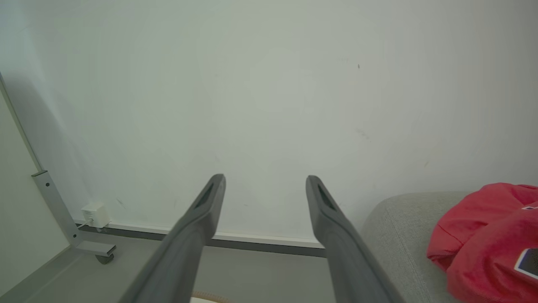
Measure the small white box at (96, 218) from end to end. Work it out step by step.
True span ≈ 11.2 cm
Edges: (91, 203), (100, 228)
Apparent span = √((100 - 91)² + (228 - 203)²) = 27 px
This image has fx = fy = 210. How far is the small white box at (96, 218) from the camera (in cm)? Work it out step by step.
Depth = focal length × true span / apparent span = 210 × 11.2 / 27 = 87.1 cm
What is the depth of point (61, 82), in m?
0.666
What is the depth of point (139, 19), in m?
0.530
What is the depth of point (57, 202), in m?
0.701
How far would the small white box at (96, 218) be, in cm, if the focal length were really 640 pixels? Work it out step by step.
Depth = focal length × true span / apparent span = 640 × 11.2 / 27 = 265.5 cm
